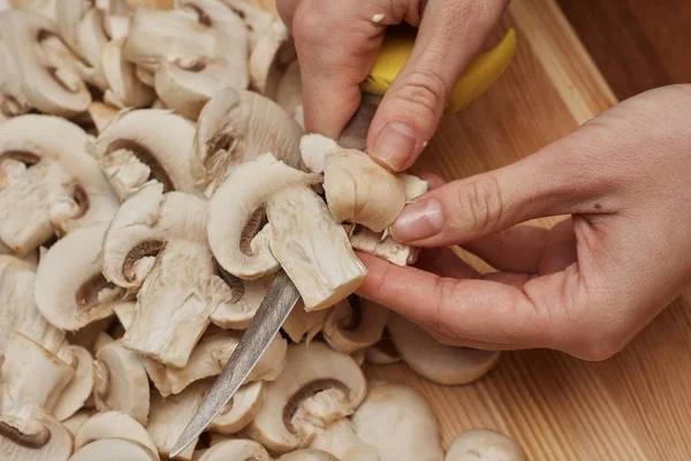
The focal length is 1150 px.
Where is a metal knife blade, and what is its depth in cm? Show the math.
Location: (242, 357)
Edge pixels: (173, 456), (290, 281)
Span in the image = √((290 - 173)² + (456 - 281)²) = 211 px
Real span ≈ 6.1 cm
Depth = focal length · real span / span in the image = 1150 · 6.1 / 211 = 33.2 cm
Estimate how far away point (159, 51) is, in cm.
39.2
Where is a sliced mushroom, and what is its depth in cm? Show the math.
Location: (308, 397)
Edge pixels: (259, 441), (350, 357)
Span in the image = √((350 - 259)² + (441 - 357)²) = 124 px
Real span ≈ 4.1 cm
Depth = focal length · real span / span in the image = 1150 · 4.1 / 124 = 38.0 cm
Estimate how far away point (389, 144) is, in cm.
33.3
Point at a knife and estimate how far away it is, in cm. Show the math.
Location: (350, 138)
Edge pixels: (171, 456), (509, 31)
Span in the image = √((509 - 171)² + (456 - 31)²) = 543 px
Real span ≈ 16.9 cm
Depth = focal length · real span / span in the image = 1150 · 16.9 / 543 = 35.8 cm
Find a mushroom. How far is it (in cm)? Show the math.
Location: (164, 272)
Edge pixels: (152, 182), (177, 367)
Span in the image = √((177 - 152)² + (367 - 182)²) = 187 px
Real span ≈ 5.7 cm
Depth = focal length · real span / span in the image = 1150 · 5.7 / 187 = 35.1 cm
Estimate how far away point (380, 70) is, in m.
0.365
